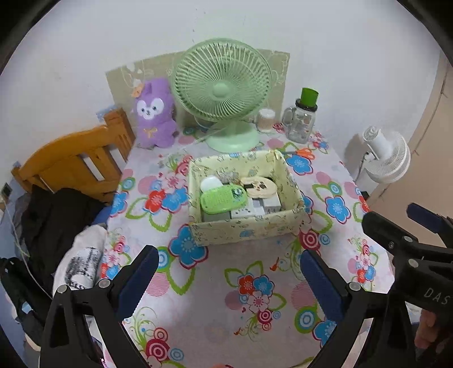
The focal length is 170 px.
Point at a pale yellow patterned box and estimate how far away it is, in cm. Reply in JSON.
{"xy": [230, 168], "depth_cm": 37.1}
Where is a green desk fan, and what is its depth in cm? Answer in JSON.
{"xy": [222, 79], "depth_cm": 28.5}
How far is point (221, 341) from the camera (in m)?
0.232
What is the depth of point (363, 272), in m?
0.285
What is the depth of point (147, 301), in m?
0.271
